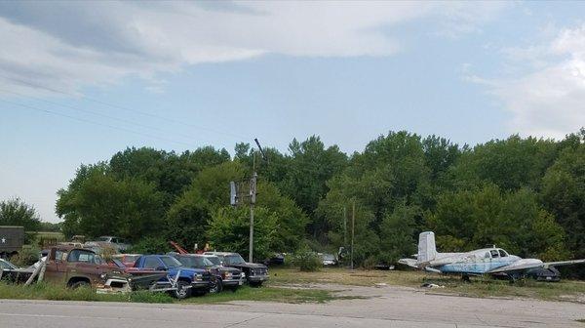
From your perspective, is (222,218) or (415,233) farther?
(415,233)

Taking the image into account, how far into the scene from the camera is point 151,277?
22.2 meters

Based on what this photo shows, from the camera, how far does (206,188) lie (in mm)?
71438

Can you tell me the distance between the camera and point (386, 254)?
220 feet

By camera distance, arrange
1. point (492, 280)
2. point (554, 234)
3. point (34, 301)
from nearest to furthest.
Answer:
point (34, 301) → point (492, 280) → point (554, 234)

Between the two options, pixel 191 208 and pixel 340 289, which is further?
pixel 191 208

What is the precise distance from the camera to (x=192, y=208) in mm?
60344

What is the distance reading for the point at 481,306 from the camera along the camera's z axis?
24828 mm

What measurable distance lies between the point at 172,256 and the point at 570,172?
5490 centimetres

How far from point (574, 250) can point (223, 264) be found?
4407 cm

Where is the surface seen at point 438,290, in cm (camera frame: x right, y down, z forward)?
(846, 733, 3628)

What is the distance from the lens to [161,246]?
52781 millimetres

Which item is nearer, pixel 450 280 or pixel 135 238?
pixel 450 280

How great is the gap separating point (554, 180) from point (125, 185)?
46.1m

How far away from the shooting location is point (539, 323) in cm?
1752

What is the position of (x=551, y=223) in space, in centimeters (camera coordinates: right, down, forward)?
(2488, 567, 6009)

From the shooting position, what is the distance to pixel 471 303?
26.5 m

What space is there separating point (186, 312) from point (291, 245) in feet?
179

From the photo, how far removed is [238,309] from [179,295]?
6460 mm

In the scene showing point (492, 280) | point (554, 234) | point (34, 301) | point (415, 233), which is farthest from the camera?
point (415, 233)

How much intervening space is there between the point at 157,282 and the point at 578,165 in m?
57.5

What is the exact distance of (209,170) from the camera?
242 feet

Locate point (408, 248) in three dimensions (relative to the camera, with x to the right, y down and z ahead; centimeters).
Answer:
(1242, 906, 6719)
